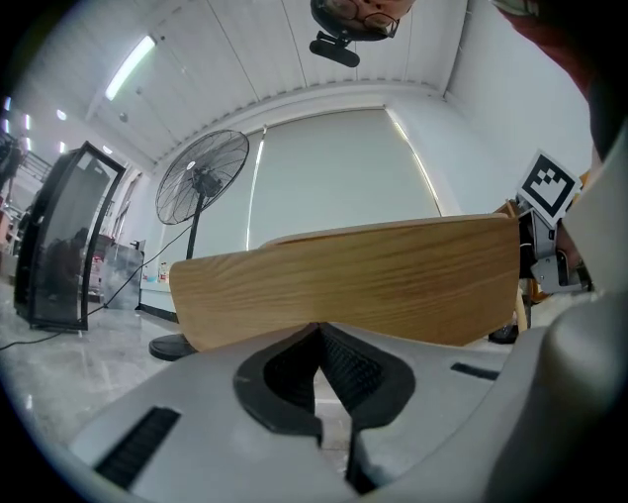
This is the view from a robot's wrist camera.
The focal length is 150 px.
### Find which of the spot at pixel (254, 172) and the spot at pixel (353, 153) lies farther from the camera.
The spot at pixel (254, 172).

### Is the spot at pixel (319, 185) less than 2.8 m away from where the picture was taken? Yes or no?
Yes.

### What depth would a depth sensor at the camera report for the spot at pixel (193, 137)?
Approximately 1.8 m.

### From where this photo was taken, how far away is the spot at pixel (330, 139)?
Approximately 1.5 m.

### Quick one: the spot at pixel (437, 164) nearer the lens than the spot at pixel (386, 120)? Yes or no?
Yes.

